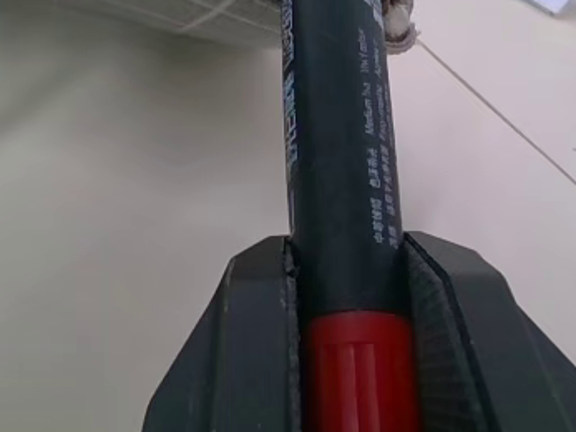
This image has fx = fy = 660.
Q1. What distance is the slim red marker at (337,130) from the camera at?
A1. 3.9 in

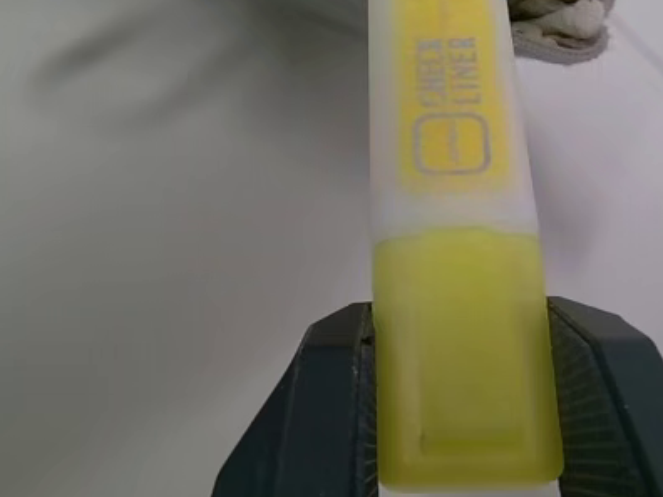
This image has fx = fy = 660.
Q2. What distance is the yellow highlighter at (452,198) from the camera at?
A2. 3.8 in

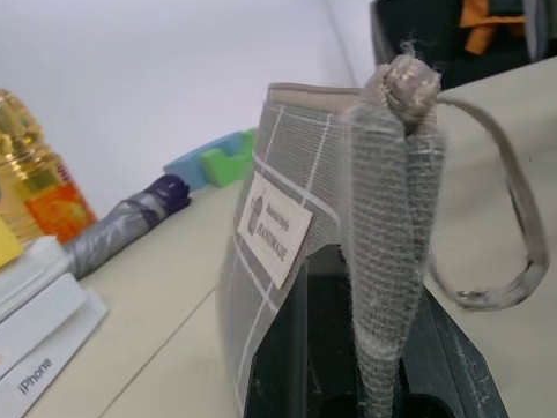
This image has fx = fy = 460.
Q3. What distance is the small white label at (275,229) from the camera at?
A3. 6.0 in

